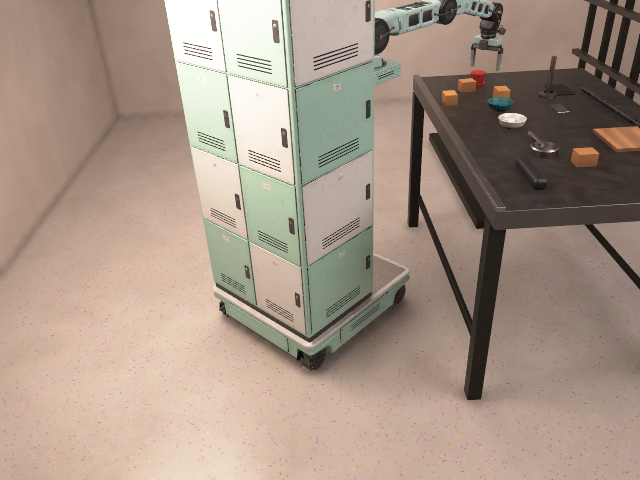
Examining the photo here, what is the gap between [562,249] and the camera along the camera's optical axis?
281.1 cm

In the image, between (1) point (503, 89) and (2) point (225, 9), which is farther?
(1) point (503, 89)

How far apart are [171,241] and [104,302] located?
54.4 cm

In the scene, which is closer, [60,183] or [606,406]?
[606,406]

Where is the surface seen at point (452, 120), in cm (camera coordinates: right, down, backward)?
(50.9, -45.9, -220.6)

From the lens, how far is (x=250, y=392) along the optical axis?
83.15 inches

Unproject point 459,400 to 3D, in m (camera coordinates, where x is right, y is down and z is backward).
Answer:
(0.495, 0.569, -2.035)

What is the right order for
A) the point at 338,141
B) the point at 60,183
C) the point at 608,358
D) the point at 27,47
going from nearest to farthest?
the point at 338,141, the point at 608,358, the point at 27,47, the point at 60,183

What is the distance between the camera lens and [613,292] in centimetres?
251.0

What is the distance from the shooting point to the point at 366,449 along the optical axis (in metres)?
1.88

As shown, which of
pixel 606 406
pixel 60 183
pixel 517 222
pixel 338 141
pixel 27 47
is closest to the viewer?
pixel 517 222

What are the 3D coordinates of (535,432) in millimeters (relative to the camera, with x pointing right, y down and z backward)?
(715, 639, -1905)

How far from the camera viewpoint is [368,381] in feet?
6.99

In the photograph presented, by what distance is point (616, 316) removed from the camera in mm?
2376

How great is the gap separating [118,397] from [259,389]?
20.54 inches

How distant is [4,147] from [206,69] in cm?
171.9

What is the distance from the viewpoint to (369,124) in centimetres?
189.6

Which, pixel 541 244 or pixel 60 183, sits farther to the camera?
pixel 60 183

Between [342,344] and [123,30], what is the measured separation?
3.35 m

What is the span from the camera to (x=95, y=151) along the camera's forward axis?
414.8cm

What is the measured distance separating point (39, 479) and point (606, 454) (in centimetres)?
181.0

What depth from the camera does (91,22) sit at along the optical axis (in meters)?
4.30

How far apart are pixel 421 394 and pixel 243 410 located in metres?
0.64
